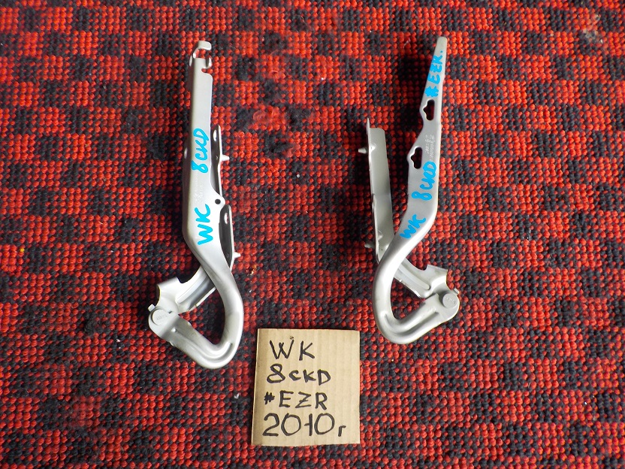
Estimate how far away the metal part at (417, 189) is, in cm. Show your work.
Edge pixels: (437, 39), (451, 320)
Physical size ≈ 30.1 cm
Apparent size = √((451 - 437)² + (320 - 39)²) = 281 px
Focal length ≈ 540 px
Distance from the camera = focal length · physical size / apparent size = 540 · 30.1 / 281 = 57.8 cm
